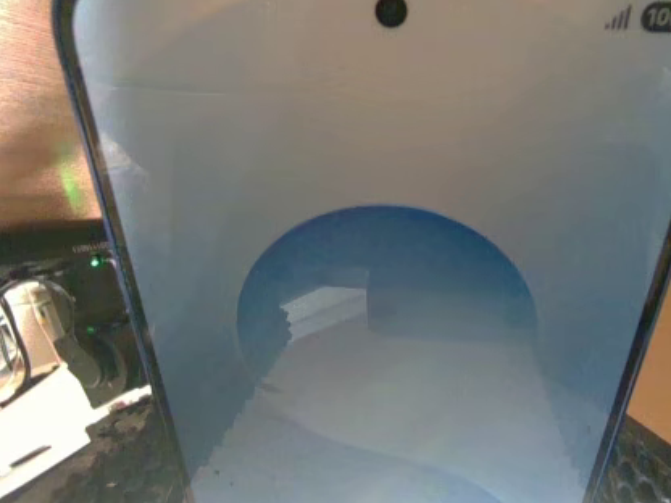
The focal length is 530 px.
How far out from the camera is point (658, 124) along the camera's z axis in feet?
0.201

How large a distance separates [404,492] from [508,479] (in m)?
0.020

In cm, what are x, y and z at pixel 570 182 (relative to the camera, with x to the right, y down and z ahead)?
(3.1, -0.9, 6.6)

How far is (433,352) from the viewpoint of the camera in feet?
0.268

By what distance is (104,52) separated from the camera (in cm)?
6.7

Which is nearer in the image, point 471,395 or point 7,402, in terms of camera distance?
point 471,395

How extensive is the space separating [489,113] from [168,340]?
60mm

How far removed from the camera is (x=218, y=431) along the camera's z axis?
0.312 feet

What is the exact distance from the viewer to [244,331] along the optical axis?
0.084 m

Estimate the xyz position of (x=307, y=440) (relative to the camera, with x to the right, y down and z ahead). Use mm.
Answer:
(-5, 34, 94)

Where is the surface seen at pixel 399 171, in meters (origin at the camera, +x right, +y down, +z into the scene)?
(0.009, -0.011, 0.069)

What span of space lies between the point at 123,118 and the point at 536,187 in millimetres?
54

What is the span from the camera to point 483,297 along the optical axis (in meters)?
0.076

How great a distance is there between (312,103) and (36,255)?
495 mm

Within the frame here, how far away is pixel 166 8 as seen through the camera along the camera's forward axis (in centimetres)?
6.3

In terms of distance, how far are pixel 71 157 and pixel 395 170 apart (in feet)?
1.233

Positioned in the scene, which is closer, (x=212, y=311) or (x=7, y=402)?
(x=212, y=311)

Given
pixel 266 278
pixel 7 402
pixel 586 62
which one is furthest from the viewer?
pixel 7 402

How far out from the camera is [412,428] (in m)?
0.089

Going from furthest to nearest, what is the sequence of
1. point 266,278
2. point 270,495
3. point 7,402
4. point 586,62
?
point 7,402
point 270,495
point 266,278
point 586,62

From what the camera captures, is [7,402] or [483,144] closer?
[483,144]

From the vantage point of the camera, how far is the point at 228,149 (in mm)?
71
